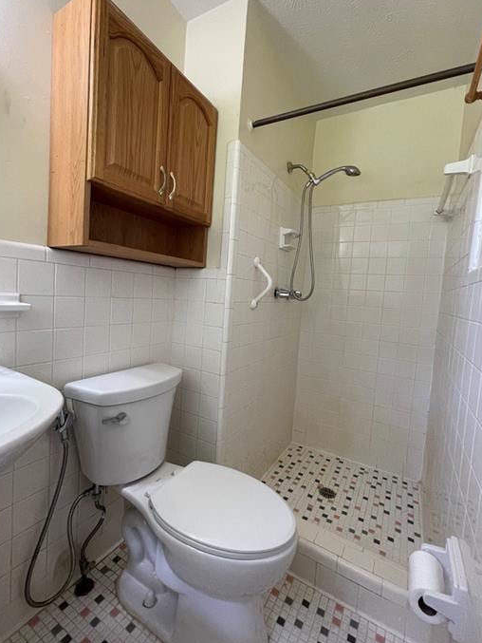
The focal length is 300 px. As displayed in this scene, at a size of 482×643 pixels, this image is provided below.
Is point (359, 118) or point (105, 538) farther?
point (359, 118)

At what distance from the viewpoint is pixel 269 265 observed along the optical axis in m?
1.65

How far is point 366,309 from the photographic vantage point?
2.00 meters

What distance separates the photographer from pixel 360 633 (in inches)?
42.7

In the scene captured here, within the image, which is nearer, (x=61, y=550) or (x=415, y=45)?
(x=61, y=550)

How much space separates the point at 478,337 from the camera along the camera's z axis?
2.41 feet

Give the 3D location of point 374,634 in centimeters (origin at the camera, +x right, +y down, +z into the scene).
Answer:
(46, 108, 109)

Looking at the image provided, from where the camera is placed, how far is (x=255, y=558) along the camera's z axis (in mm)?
796

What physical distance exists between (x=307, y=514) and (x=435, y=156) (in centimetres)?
211

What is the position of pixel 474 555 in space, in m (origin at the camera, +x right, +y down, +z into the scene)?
(0.45, 0.44, 0.60)

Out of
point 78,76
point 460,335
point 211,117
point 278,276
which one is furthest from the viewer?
point 278,276

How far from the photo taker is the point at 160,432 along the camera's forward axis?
115 centimetres

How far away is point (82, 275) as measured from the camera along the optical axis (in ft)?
3.36

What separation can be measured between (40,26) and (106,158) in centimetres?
43

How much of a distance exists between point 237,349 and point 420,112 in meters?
1.80

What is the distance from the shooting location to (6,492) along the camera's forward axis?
890 mm

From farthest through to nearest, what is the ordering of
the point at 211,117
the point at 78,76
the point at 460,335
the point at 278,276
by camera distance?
1. the point at 278,276
2. the point at 211,117
3. the point at 460,335
4. the point at 78,76

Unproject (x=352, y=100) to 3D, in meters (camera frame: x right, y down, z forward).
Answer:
(0.43, -0.86, 1.14)

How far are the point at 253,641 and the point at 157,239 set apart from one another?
1.46 meters

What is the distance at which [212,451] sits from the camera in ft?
4.53

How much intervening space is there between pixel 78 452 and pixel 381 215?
6.75 ft

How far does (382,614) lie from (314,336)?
55.5 inches
